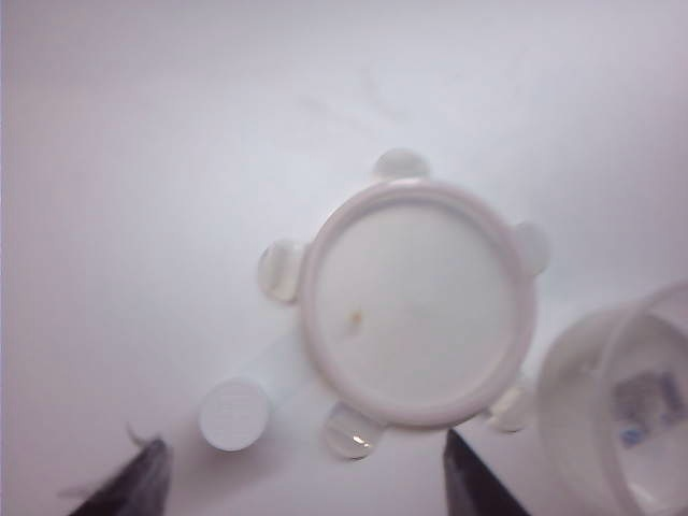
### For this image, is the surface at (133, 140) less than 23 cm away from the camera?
No

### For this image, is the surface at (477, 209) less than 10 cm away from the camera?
No

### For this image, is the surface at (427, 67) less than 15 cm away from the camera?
No

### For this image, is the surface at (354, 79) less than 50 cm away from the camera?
Yes

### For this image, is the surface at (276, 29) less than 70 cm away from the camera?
Yes

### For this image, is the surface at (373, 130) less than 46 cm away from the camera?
Yes

